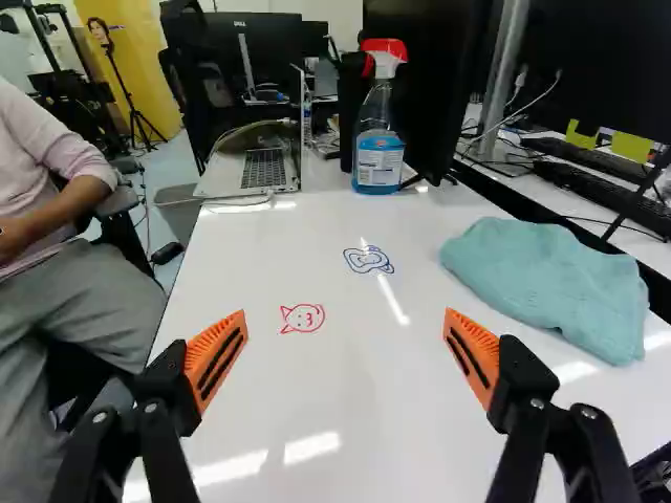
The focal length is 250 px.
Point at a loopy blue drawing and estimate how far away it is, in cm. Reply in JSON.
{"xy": [366, 260], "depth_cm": 38.2}
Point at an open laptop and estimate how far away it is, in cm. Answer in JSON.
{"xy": [263, 169], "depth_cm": 63.1}
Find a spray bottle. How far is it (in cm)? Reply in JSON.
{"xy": [377, 157], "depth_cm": 50.9}
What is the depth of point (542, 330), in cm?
28.4
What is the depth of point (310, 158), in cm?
74.6
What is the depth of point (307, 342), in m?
0.271
